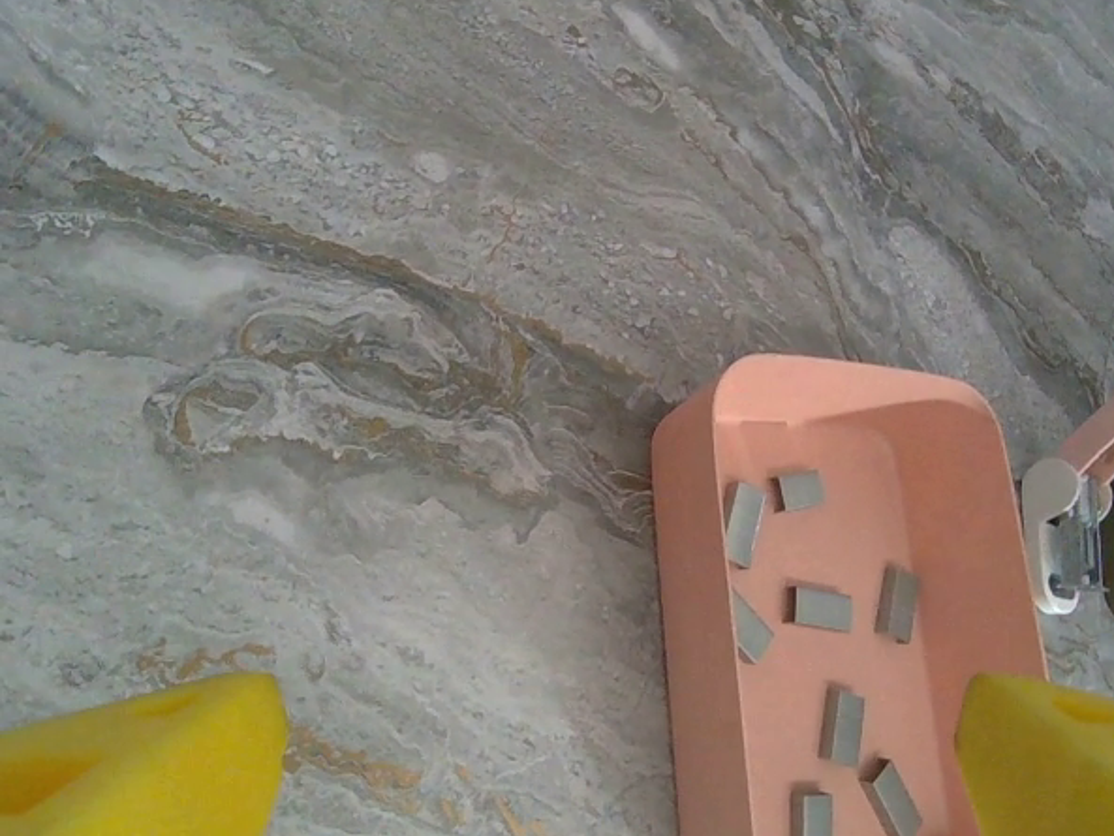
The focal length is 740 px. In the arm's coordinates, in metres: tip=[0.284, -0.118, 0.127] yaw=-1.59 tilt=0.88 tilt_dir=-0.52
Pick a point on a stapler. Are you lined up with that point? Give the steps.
Stapler: at (1075, 532)
Spot straight below the gripper: (401, 690)
Offset right in the picture: about 0.280 m
Offset up in the picture: about 0.060 m
Picture right, in the arm's axes = (cos(yaw), sin(yaw)) = (cos(-1.59), sin(-1.59)) = (-0.019, -1.000)
Picture up, in the arm's axes = (-sin(yaw), cos(yaw)) = (1.000, -0.019)
Move = offset right * picture right + offset up * picture up = 0.280 * (-0.019, -1.000) + 0.060 * (1.000, -0.019) = (0.055, -0.281) m
Goal = tip + move = (0.284, -0.118) + (0.055, -0.281) = (0.339, -0.399) m
Distance to move = sqrt(0.055^2 + (-0.281)^2) = 0.286 m
Lined up (within 0.02 m)? 0.286 >= 0.02, so no
